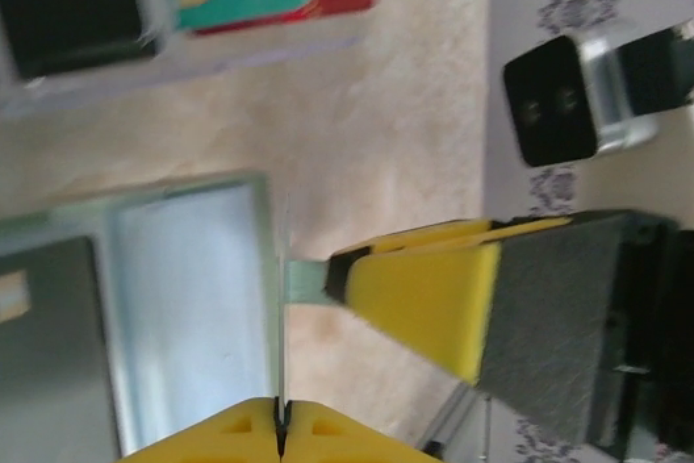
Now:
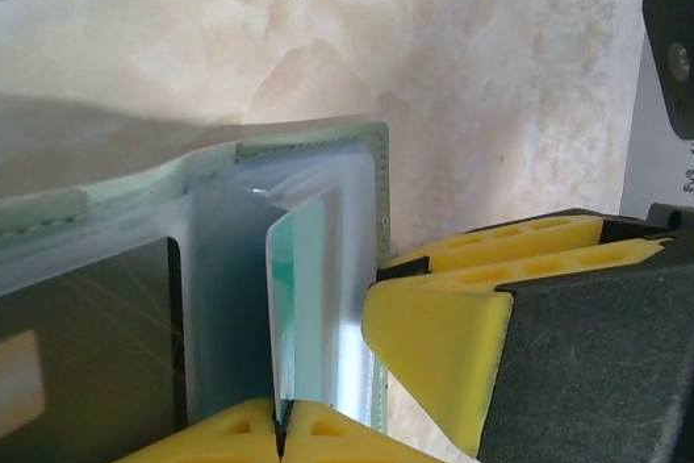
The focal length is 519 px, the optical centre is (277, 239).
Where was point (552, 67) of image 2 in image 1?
[403, 146]
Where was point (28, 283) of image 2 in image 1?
[89, 241]
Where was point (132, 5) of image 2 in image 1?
[141, 108]
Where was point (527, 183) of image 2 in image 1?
[389, 226]
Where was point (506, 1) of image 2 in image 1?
[362, 103]
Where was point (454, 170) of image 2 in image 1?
[329, 210]
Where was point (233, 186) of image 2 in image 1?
[188, 204]
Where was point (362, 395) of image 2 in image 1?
[267, 352]
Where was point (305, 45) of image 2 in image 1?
[229, 128]
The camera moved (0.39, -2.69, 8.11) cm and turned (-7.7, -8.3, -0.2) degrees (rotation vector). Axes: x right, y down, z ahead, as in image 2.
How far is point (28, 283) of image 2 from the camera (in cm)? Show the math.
Same point in image 1: (89, 241)
Lens distortion: small
With the camera's turn undone = (89, 241) rotated by (7.7, 8.3, 0.2) degrees = (169, 172)
Parallax in x = 169 - 28 = 141 px
Pixels from centre = 169 - 277 = -108 px
Depth = (focal length * move right - pixels from centre * move ahead) / parallax = (519 * 0.39 - (-108) * 8.11) / 141 = (202.41 - (-875.88)) / 141 = 1078.29 / 141 = 7.6 cm
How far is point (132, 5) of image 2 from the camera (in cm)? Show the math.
Same point in image 1: (141, 108)
Lens distortion: small
With the camera's turn undone = (141, 108) rotated by (7.7, 8.3, 0.2) degrees = (215, 35)
Parallax in x = 215 - 132 = 83 px
Pixels from centre = 215 - 277 = -62 px
Depth = (focal length * move right - pixels from centre * move ahead) / parallax = (519 * 0.39 - (-62) * 8.11) / 83 = (202.41 - (-502.82)) / 83 = 705.23 / 83 = 8.5 cm
